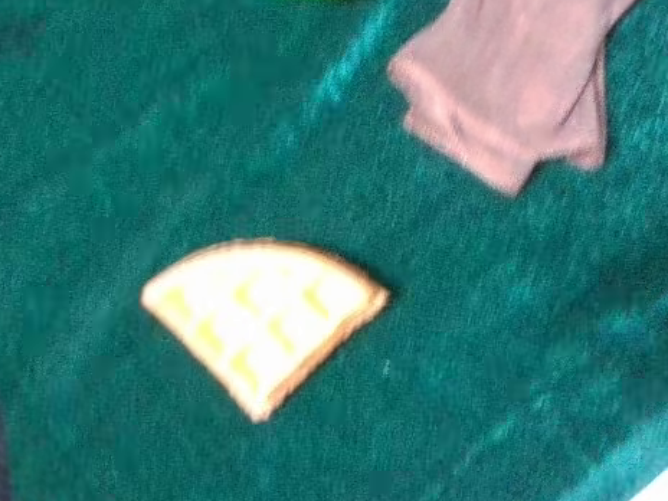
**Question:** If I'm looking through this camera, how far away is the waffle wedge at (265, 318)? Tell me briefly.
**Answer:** 41.5 centimeters from the camera.

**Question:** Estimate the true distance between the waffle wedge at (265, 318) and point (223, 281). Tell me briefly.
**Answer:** Just about 2.8 centimeters.

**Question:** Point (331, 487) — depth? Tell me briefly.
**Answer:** Around 43.4 centimeters.

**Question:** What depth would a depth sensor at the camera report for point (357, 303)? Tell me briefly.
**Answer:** About 41.4 centimeters.

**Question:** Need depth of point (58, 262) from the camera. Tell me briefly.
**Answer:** I'd estimate 44.3 centimeters.

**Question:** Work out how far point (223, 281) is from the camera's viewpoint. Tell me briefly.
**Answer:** 42.1 centimeters, roughly.

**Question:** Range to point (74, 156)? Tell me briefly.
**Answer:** Its depth is about 44.7 centimeters.

